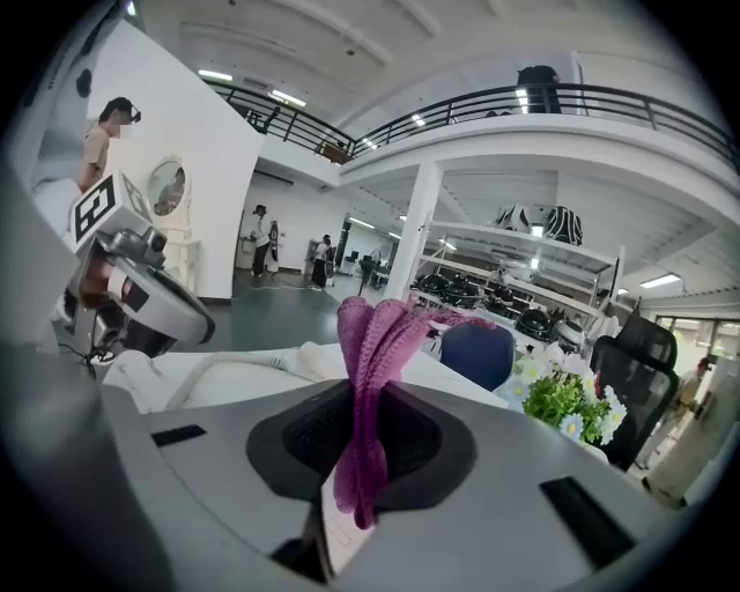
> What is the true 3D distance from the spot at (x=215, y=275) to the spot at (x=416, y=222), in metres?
2.48
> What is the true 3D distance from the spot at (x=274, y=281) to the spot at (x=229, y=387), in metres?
3.93
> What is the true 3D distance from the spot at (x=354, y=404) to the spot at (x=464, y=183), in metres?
3.40
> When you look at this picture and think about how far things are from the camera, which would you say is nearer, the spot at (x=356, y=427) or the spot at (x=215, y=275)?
spot at (x=356, y=427)
